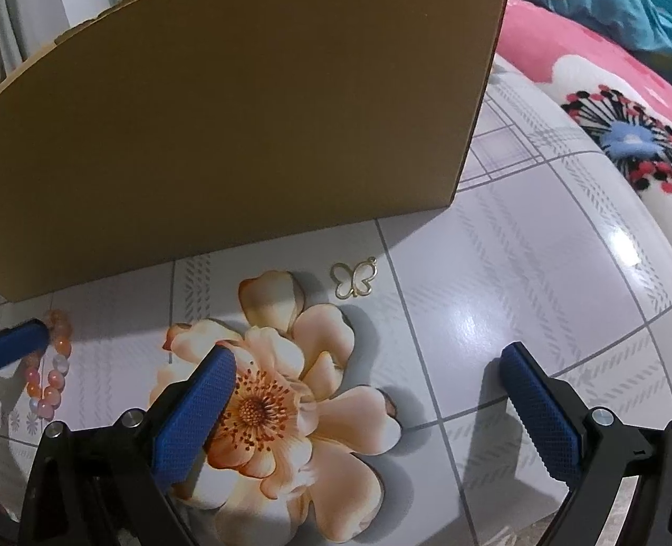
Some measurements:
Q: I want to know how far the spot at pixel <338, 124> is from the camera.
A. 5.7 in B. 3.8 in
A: B
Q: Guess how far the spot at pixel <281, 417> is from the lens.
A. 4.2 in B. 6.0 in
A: A
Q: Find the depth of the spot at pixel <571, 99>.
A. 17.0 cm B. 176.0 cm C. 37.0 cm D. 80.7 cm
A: A
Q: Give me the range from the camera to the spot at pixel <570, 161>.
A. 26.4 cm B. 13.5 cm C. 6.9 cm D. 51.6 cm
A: B
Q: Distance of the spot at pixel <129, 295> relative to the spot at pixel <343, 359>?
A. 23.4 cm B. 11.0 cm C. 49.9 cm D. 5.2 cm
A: B
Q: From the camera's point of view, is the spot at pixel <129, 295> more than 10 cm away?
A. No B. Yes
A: B
